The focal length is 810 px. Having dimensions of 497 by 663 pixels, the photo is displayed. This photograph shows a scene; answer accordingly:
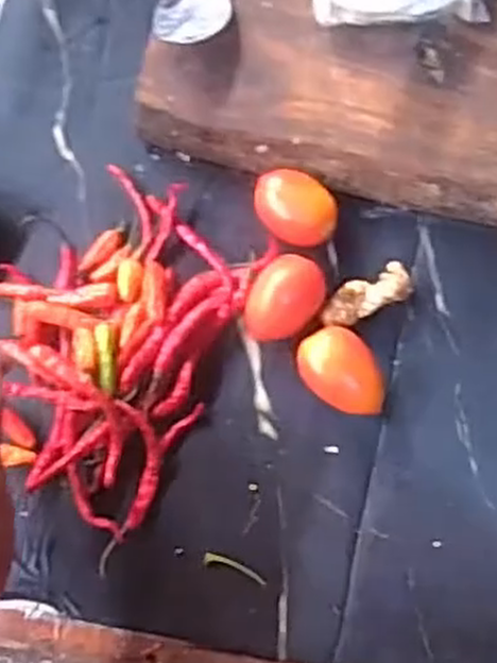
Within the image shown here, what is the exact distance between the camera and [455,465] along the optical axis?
49.3cm

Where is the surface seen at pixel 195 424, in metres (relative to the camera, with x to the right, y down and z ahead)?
(-0.031, 0.057, 0.506)

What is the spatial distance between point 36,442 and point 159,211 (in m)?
0.160

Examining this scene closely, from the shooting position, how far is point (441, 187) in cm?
49.5

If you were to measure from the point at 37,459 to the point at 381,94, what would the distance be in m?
0.304

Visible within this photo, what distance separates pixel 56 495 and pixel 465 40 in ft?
1.227

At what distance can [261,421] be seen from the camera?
50.6cm

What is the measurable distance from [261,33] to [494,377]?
0.846 feet

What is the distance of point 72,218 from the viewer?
52.2cm

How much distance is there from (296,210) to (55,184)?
0.152m

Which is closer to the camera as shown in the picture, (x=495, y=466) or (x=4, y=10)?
(x=495, y=466)

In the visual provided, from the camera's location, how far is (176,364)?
1.639 feet

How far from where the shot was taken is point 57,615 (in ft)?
1.640

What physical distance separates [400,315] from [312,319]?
0.059 metres

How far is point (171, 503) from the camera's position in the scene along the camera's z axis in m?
0.503

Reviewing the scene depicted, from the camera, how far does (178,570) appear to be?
1.633 ft

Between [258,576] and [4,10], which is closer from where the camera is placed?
[258,576]

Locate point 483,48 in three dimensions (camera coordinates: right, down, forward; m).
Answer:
(0.148, -0.177, 0.498)

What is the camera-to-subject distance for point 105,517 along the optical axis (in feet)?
1.641

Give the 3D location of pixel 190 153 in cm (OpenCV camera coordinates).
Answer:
(-3.4, -11.0, 51.5)
